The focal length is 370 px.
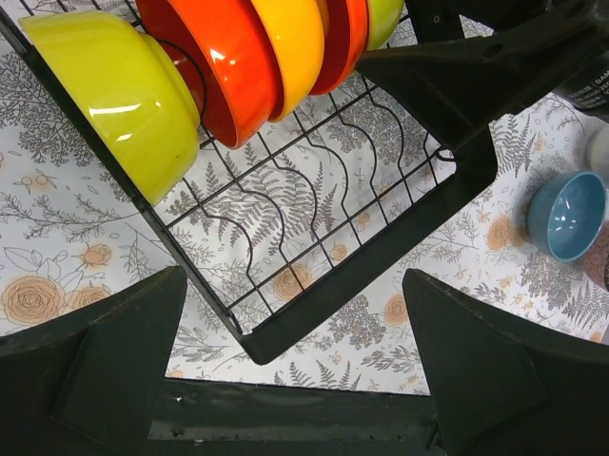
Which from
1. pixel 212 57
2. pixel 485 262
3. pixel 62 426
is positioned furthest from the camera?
pixel 485 262

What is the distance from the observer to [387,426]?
0.48 metres

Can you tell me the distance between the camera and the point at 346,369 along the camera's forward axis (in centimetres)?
42.8

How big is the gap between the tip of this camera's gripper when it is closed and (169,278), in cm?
4.7

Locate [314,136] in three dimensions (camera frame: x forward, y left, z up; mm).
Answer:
(342, -16, 87)

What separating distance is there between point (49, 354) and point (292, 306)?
281 millimetres

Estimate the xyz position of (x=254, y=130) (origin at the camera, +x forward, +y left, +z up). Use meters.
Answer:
(0.233, 0.027, 0.063)

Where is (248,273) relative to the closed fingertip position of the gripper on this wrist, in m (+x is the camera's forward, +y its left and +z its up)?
(0.199, 0.044, -0.021)

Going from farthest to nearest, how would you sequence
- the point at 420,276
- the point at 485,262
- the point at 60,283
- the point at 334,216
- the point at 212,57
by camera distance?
the point at 485,262 > the point at 334,216 > the point at 60,283 > the point at 212,57 > the point at 420,276

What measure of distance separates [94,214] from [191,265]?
0.08 m

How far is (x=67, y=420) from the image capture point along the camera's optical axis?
7.4 centimetres

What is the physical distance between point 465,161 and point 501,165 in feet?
0.34

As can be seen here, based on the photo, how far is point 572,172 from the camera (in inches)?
18.02

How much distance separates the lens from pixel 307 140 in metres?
0.32

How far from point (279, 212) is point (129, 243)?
0.12 meters

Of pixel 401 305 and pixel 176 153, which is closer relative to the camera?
pixel 176 153

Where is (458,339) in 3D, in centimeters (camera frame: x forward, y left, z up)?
(10.0, -4.3, -2.9)

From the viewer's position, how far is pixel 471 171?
37.3 centimetres

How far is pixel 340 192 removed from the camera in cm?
36.7

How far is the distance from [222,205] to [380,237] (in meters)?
0.15

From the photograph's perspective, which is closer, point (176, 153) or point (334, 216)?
point (176, 153)

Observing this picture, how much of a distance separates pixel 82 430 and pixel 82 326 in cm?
2.2

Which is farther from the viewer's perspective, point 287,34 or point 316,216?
point 316,216

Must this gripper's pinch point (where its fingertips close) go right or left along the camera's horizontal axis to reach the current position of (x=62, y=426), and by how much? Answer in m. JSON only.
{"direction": "left", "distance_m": 0.045}

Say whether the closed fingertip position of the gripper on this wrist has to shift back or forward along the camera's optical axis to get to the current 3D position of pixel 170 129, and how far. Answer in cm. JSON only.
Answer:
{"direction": "forward", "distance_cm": 4.4}

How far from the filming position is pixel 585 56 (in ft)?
0.51

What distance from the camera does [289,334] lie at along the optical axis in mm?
309
